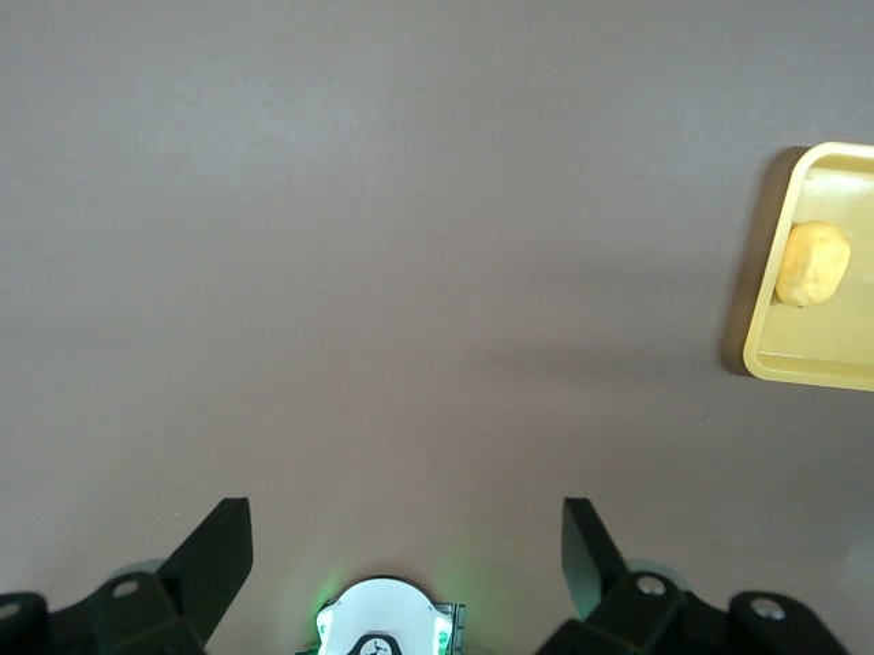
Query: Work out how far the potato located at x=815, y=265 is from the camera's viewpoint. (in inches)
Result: Its depth is about 22.2 in.
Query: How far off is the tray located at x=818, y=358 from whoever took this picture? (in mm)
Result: I'd say 624 mm.
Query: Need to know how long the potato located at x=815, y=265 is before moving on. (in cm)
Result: Roughly 9.3 cm.
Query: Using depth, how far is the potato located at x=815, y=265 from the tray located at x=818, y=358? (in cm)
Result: Around 12.7 cm, point to point.
